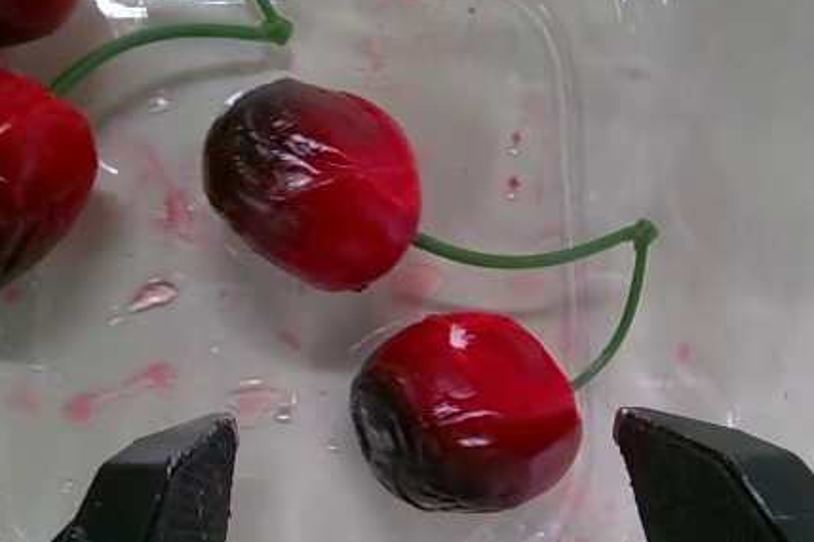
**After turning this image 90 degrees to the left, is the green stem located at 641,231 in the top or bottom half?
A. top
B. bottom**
A

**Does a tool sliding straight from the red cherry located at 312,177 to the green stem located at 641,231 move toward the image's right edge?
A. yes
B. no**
A

